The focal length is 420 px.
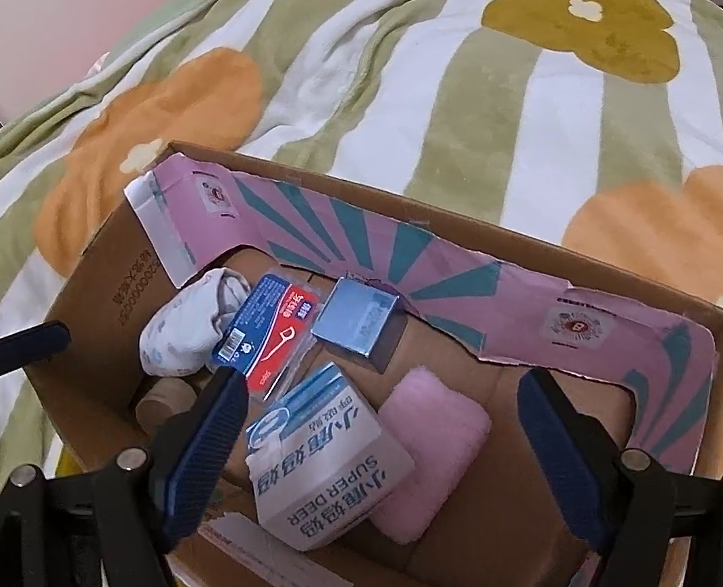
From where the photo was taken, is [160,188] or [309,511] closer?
[309,511]

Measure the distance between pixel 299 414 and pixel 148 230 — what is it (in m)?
0.151

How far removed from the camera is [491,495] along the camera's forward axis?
19.1 cm

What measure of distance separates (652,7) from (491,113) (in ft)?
1.153

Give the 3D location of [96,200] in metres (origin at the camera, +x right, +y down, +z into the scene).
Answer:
(-0.256, -0.084, 0.332)

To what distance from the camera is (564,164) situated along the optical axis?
27.8 centimetres

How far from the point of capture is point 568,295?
0.147m

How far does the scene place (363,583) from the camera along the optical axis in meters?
0.152

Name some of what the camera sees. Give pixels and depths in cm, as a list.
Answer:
- white patterned sock [183, 328]: 23.1 cm
- blue-red floss pack [266, 332]: 23.9 cm
- beige tape roll [163, 402]: 21.8 cm
- pink cloth [429, 453]: 18.2 cm
- blue-white carton [325, 473]: 15.5 cm
- blanket [514, 75]: 31.2 cm

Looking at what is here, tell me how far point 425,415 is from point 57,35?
753 mm

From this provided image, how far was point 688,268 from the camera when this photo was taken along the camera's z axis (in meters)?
0.212

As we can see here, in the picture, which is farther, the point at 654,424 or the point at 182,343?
the point at 182,343

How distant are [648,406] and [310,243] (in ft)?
0.675

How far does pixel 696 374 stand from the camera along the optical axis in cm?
12.1

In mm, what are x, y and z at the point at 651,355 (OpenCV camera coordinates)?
(129, 31, 152)

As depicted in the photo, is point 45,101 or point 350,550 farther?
point 45,101

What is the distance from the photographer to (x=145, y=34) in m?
0.392

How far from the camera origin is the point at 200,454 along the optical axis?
0.083m
